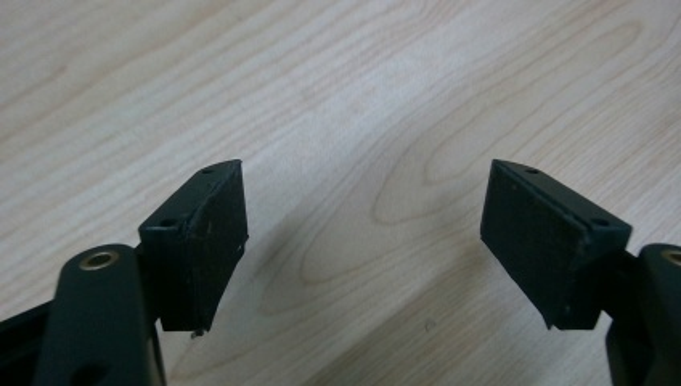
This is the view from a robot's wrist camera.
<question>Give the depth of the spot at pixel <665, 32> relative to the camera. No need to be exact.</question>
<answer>13 centimetres, roughly.</answer>
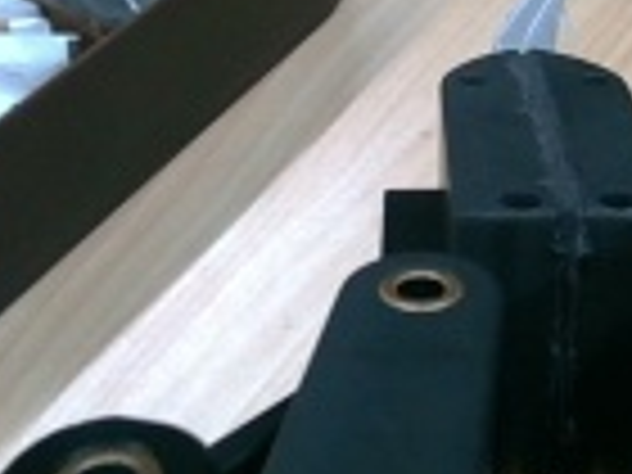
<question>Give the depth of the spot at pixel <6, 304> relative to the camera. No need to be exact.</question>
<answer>30 centimetres, roughly.</answer>
